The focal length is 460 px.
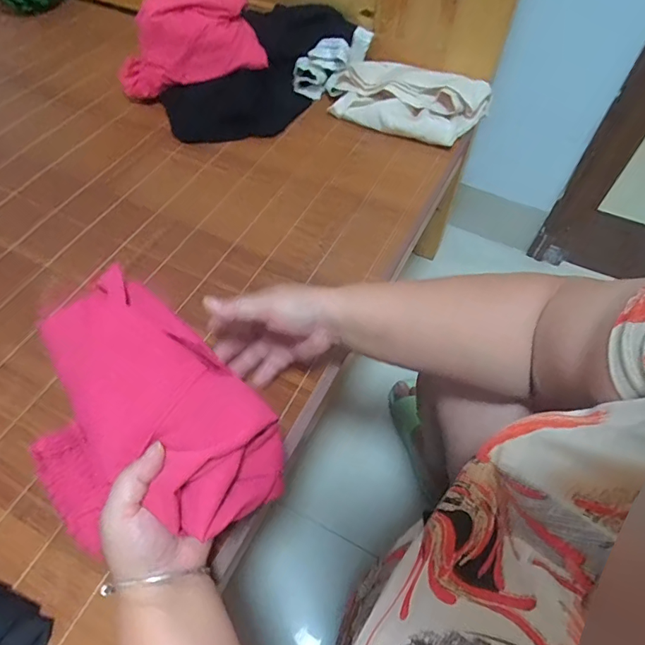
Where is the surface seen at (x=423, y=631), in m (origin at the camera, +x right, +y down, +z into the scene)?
(0.050, 0.154, 0.228)

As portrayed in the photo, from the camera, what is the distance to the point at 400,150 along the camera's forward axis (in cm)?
73.0

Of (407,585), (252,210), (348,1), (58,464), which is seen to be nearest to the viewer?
(407,585)

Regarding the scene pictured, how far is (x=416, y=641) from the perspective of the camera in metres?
0.227

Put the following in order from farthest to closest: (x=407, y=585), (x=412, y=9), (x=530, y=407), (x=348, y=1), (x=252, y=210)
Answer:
(x=348, y=1) > (x=412, y=9) > (x=252, y=210) > (x=530, y=407) > (x=407, y=585)

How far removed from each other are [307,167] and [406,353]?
41.4 centimetres

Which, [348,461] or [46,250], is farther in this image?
[348,461]

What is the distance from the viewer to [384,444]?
834 millimetres

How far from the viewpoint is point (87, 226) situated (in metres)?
0.635

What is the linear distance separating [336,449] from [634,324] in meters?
0.611

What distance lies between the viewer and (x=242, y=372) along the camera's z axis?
48.0 cm

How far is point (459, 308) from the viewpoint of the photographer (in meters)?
0.393

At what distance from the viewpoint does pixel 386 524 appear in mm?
795

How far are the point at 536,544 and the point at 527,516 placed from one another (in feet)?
0.052

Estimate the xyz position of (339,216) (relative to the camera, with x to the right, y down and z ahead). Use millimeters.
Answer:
(24, -145, 625)

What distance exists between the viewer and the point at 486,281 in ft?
1.326

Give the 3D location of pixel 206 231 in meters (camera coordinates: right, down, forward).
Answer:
(-0.158, -0.124, 0.624)

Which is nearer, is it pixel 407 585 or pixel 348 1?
pixel 407 585

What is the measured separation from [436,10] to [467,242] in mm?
645

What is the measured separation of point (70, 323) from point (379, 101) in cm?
58.4

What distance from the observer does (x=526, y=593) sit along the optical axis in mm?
220

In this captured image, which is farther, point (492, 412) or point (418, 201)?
point (418, 201)

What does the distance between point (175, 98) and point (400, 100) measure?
383 mm
